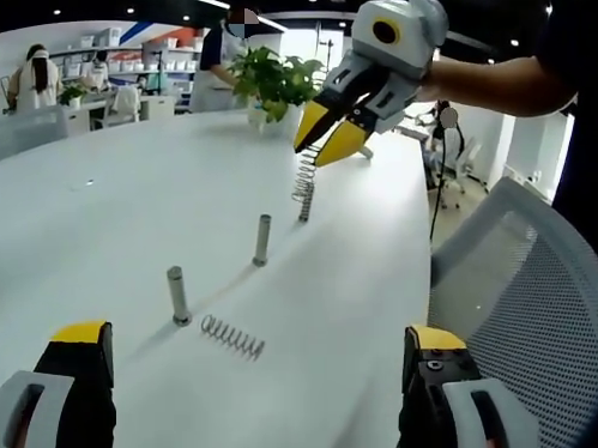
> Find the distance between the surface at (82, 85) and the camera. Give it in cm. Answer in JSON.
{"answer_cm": 202.8}
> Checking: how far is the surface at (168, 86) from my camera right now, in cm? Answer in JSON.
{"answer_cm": 333.3}
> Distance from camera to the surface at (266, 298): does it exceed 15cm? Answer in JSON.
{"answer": true}
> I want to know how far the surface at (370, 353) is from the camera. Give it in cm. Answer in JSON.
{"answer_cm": 19.3}
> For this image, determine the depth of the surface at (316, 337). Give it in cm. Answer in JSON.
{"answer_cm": 20.4}
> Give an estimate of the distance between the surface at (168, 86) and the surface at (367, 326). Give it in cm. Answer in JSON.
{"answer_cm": 447.1}
